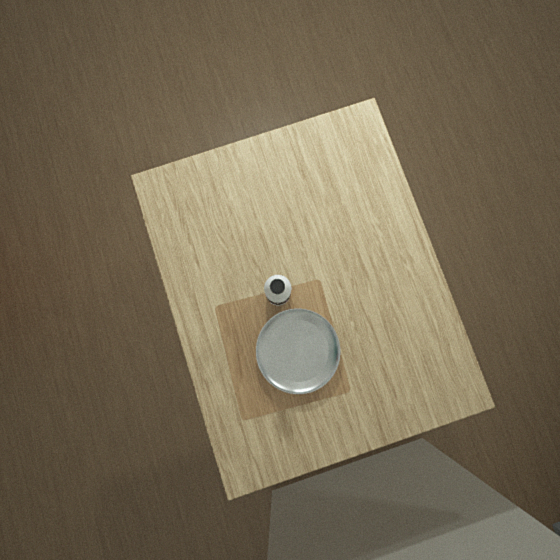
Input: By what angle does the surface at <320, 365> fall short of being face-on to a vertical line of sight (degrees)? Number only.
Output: 2
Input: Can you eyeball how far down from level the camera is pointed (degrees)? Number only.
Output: 82
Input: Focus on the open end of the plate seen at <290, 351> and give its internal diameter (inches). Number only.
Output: 7.1
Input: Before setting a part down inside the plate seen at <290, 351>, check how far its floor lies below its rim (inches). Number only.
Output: 0.6
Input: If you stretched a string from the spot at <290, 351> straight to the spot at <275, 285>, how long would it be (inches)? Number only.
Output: 7.3
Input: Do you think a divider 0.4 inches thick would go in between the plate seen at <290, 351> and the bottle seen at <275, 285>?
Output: yes
